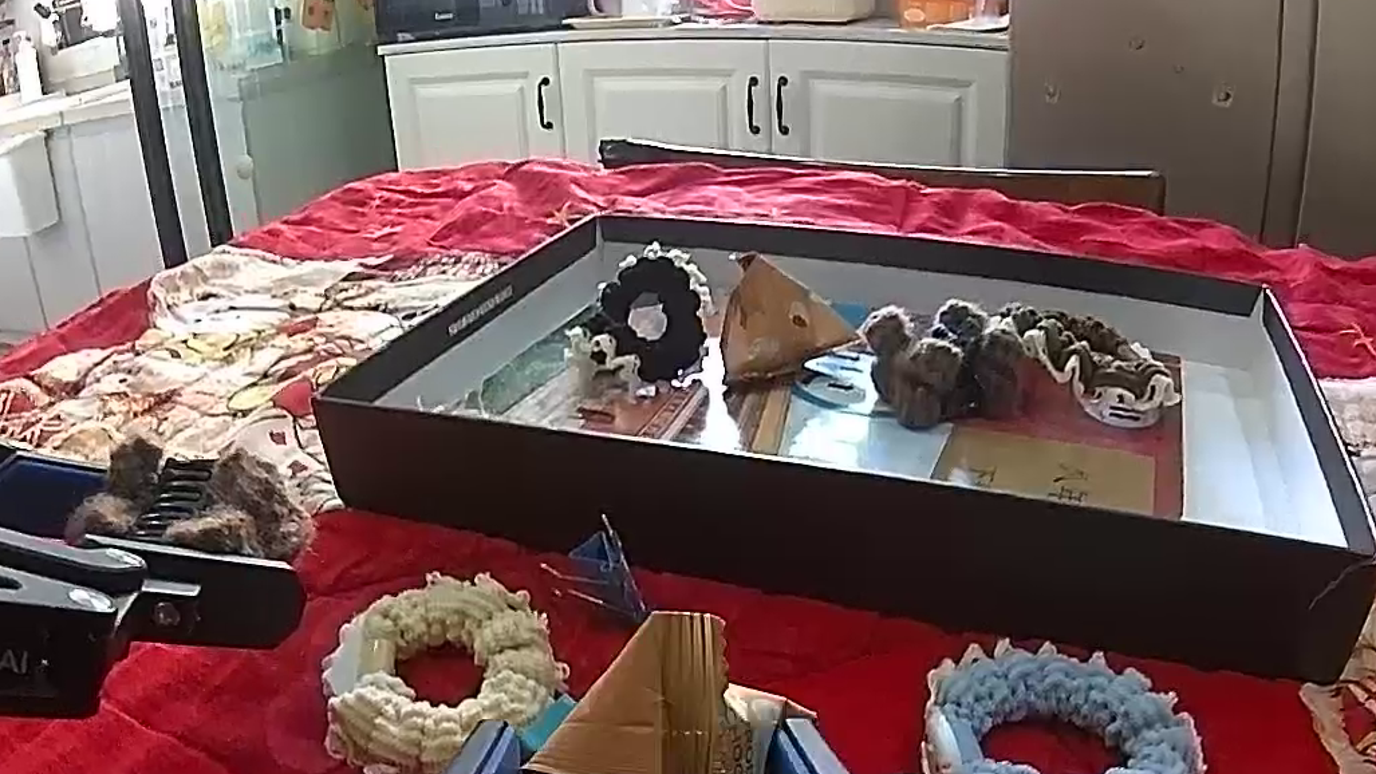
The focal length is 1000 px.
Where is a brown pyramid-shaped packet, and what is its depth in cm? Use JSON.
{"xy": [776, 326], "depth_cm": 36.7}
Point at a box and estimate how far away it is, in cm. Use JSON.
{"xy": [1268, 568], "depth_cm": 20.8}
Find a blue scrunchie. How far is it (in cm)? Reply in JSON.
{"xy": [977, 695], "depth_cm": 21.6}
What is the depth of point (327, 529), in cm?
31.7
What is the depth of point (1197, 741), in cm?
19.7
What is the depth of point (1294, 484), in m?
0.276
